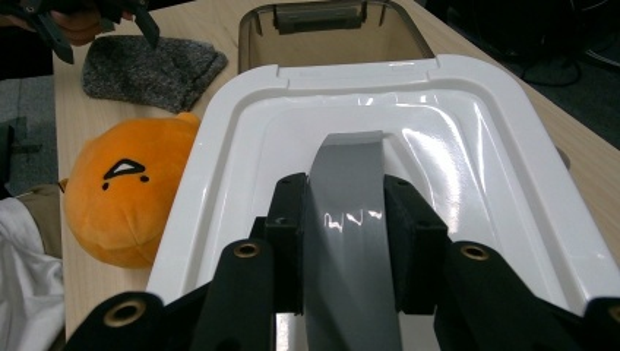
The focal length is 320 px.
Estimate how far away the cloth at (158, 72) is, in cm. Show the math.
Physical size: about 16.4 cm
Endpoints: (86, 60), (211, 81)
Size in the image = sqrt((211 - 86)^2 + (81 - 60)^2) = 127 px
Depth = focal length * physical size / size in the image = 320 * 16.4 / 127 = 41.3 cm
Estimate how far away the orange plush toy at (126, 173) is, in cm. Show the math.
Physical size: about 11.7 cm
Endpoints: (98, 259), (144, 119)
Size in the image = sqrt((144 - 98)^2 + (259 - 119)^2) = 147 px
Depth = focal length * physical size / size in the image = 320 * 11.7 / 147 = 25.5 cm
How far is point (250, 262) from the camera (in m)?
0.064
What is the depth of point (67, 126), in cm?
40.3
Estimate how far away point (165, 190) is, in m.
0.236
